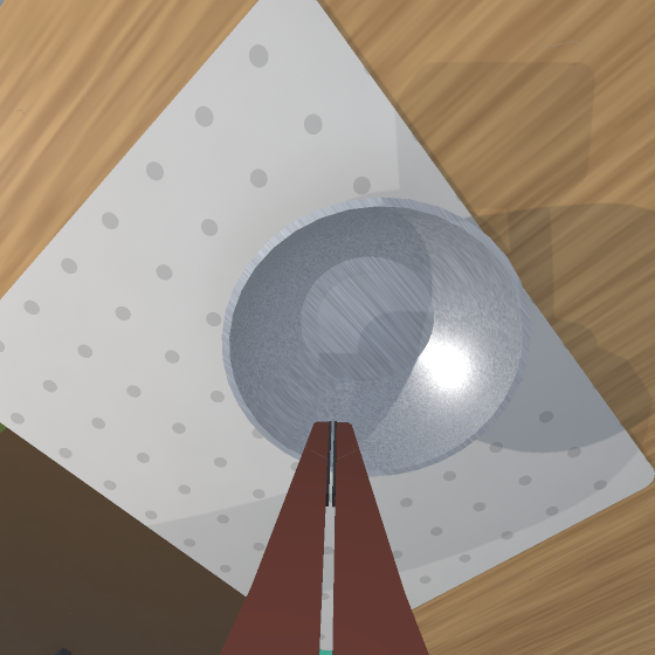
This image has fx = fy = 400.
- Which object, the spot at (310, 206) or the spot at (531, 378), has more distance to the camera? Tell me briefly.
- It's the spot at (531, 378).
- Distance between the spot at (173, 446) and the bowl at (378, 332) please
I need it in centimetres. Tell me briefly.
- Roughly 13.5 cm in a straight line.
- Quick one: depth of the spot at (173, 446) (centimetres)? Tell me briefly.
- I'd estimate 22.9 cm.
